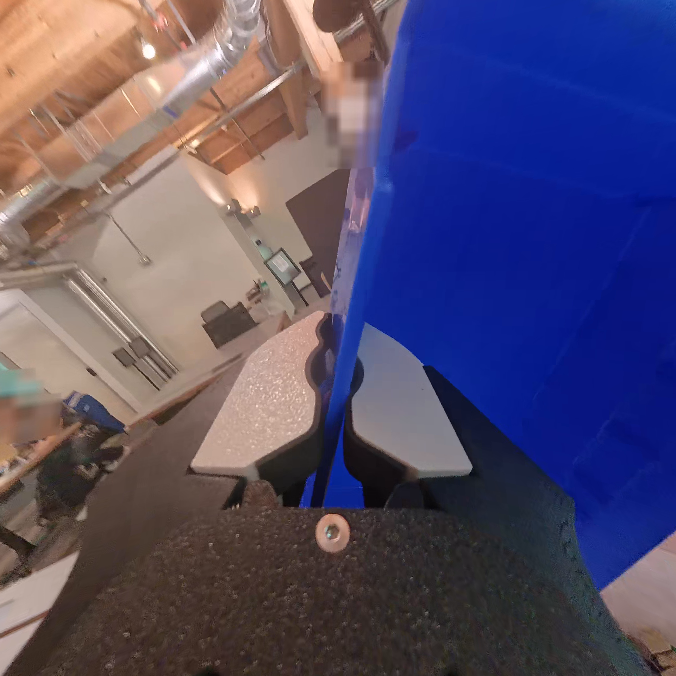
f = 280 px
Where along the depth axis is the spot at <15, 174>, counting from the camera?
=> 3.39 m
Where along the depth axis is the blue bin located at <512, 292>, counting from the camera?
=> 0.19 m
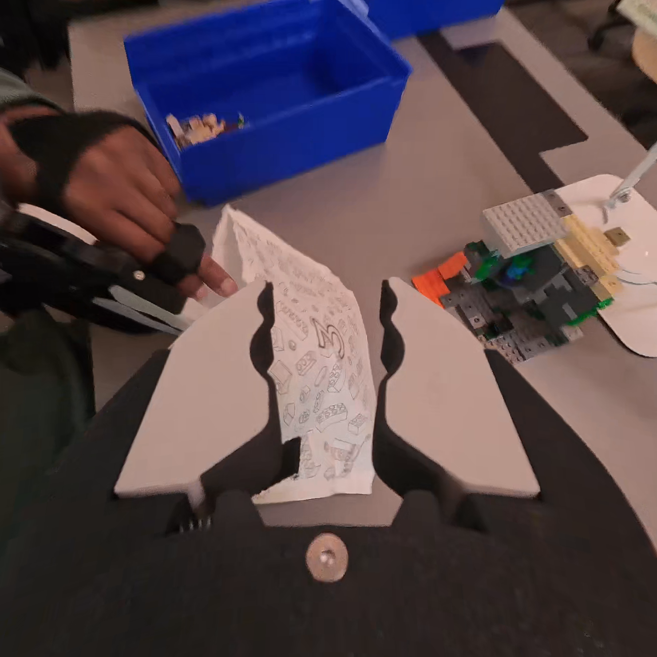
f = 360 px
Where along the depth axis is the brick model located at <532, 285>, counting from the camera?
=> 0.38 m
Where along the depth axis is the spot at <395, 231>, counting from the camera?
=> 0.43 m
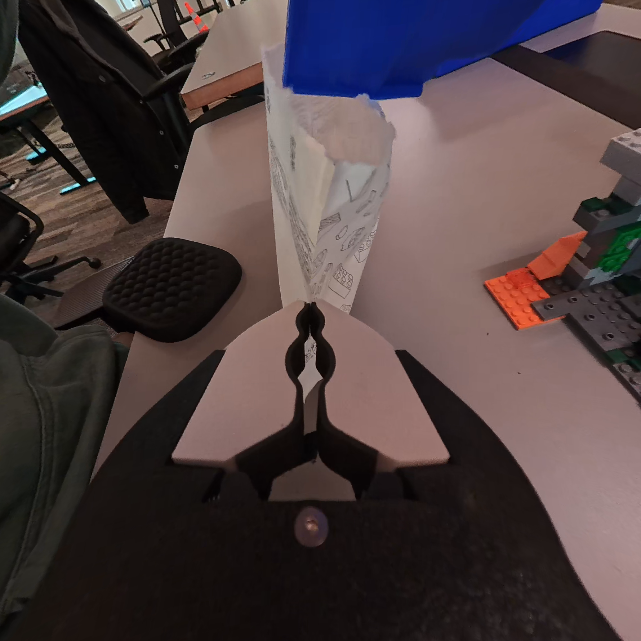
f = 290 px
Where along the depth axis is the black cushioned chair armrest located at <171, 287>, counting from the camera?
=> 0.31 m
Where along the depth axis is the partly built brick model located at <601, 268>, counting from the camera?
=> 0.20 m
